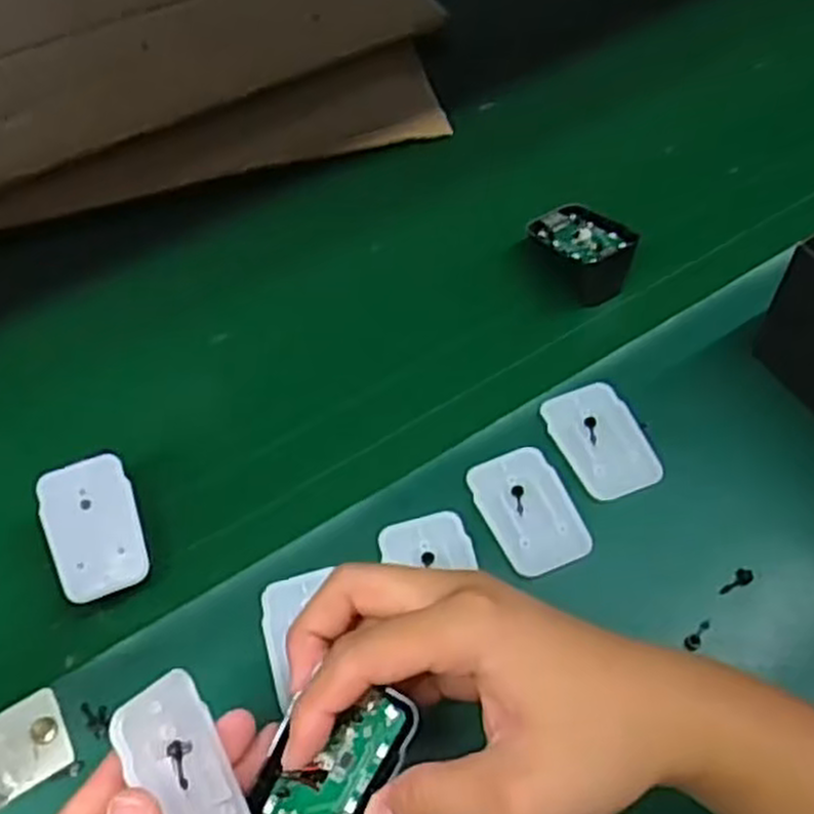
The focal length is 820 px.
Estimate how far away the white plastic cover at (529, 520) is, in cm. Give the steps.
Edges: (499, 455), (562, 567)
Real size ≈ 6.6 cm
Size in pixels = √((562 − 499)² + (567 − 455)²) = 129 px
Depth = focal length × real size / size in pixels = 820 × 6.6 / 129 = 42.0 cm
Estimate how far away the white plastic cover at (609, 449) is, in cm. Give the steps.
Edges: (570, 391), (634, 493)
Real size ≈ 6.5 cm
Size in pixels = √((634 − 570)² + (493 − 391)²) = 120 px
Depth = focal length × real size / size in pixels = 820 × 6.5 / 120 = 44.4 cm
